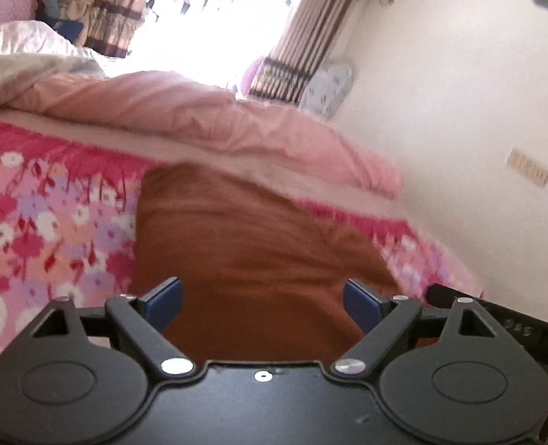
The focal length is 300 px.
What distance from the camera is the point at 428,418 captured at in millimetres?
42

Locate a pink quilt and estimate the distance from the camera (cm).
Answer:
(199, 110), 76.3 cm

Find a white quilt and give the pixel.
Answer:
(1,55)

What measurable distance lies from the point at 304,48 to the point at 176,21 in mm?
1350

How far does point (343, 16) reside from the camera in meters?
2.239

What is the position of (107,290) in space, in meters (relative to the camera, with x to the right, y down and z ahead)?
(-0.173, 0.073, 0.267)

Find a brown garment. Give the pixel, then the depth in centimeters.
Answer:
(258,237), 27.3 centimeters

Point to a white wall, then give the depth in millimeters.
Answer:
(456, 130), 1436 millimeters

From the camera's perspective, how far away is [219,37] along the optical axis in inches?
99.92

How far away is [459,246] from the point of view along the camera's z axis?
1.343m

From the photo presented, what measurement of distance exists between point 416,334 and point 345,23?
3.007 metres

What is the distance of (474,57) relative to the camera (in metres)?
1.301

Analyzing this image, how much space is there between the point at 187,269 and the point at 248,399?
181mm

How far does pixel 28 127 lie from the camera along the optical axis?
447mm

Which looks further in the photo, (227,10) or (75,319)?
(227,10)

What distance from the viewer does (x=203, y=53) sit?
2584 mm

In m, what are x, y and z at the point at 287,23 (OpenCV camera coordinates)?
(0.128, -1.726, 2.153)

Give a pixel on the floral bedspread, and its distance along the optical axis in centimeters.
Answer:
[21, 221], 26.3 centimeters

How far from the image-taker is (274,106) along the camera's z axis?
3.316 ft

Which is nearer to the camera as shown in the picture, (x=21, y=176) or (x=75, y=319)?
(x=75, y=319)

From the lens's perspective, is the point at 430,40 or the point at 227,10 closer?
the point at 430,40

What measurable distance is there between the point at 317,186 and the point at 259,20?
257.2cm
